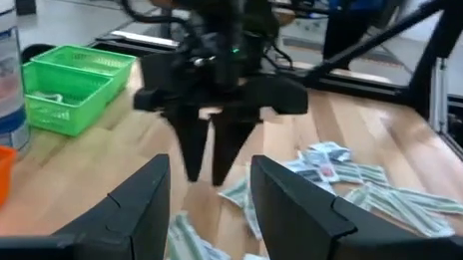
In this image, the green bin located at 65,117 sits on the gripper's left.
To be level with the green bin located at 65,117, the gripper must still advance 32.8 centimeters.
